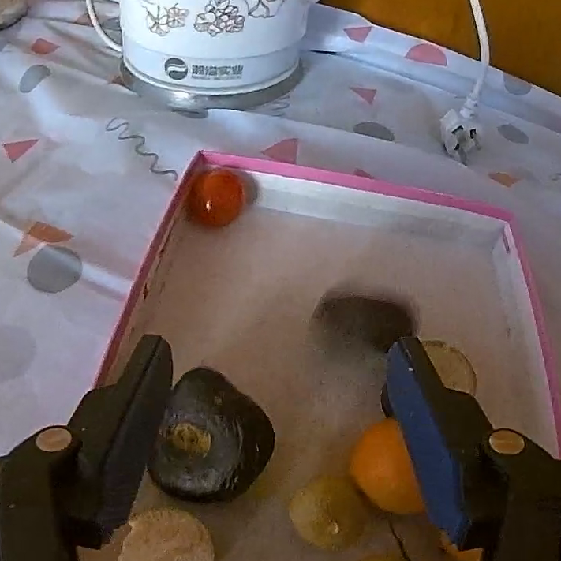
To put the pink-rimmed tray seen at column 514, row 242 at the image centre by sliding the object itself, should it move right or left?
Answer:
left
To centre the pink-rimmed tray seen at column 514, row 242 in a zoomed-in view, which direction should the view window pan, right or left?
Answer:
right
